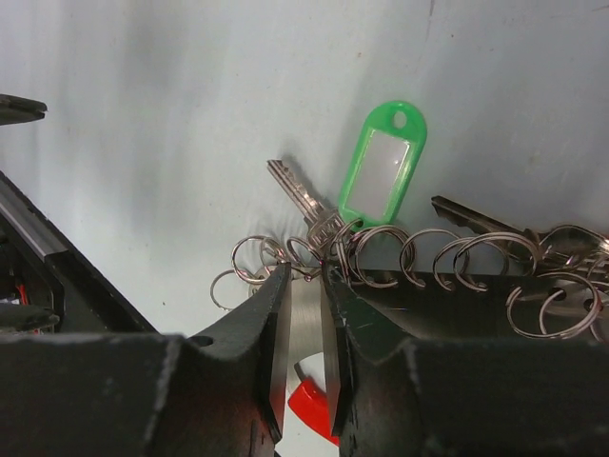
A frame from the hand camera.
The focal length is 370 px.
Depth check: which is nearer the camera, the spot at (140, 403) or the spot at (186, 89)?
spot at (140, 403)

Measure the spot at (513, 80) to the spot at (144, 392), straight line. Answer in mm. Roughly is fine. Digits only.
121

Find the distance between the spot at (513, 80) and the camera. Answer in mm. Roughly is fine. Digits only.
108

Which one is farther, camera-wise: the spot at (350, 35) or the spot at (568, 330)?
spot at (350, 35)

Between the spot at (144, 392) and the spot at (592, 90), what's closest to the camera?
spot at (144, 392)

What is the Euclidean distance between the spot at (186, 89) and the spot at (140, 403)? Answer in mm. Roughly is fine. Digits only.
192

